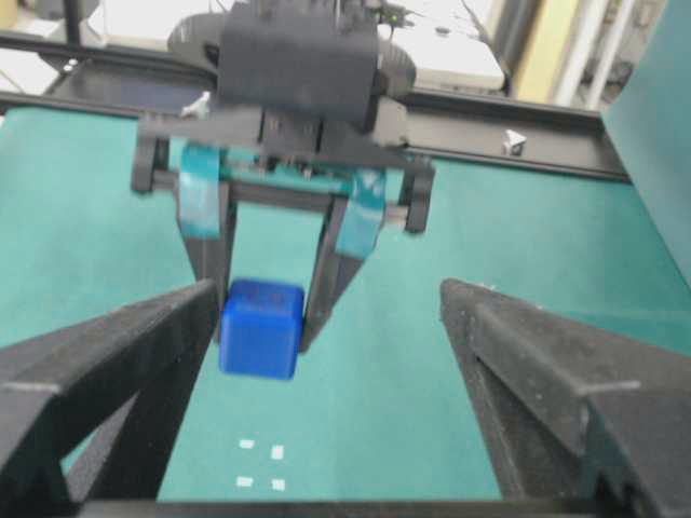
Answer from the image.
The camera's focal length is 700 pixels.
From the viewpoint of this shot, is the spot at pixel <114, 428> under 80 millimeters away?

no

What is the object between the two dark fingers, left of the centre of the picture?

It is a small blue block.

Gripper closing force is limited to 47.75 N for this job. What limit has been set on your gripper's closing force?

The gripper's closing force is limited to 47.75 N.

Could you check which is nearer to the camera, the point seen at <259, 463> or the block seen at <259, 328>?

I'd say the block.

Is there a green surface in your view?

Yes, a large green surface fills much of the view.

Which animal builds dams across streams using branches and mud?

The beaver builds dams from branches and mud.

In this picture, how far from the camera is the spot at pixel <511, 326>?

115 millimeters.

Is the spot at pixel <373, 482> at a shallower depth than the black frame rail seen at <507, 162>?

yes

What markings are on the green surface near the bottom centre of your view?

Four small white marks

